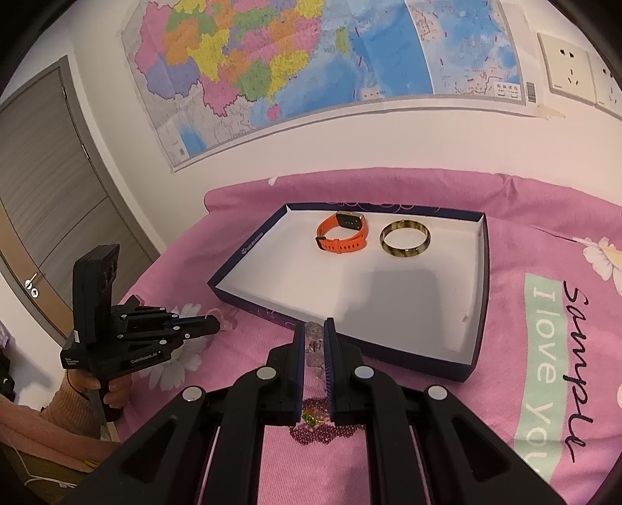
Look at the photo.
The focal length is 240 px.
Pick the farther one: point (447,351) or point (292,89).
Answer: point (292,89)
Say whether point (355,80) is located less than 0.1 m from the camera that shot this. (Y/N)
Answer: N
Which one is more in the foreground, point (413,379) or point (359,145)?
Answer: point (413,379)
